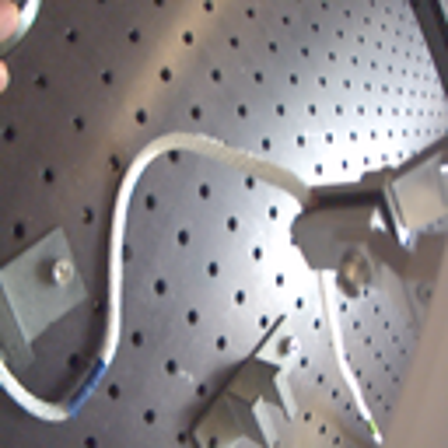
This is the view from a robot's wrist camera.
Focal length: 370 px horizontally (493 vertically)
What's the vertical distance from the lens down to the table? ~18.4 cm.
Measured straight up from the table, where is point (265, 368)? ~1.6 cm.
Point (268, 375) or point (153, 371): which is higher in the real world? Point (268, 375).
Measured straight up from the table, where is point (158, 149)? ~1.8 cm.
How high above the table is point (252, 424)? ~2.2 cm.
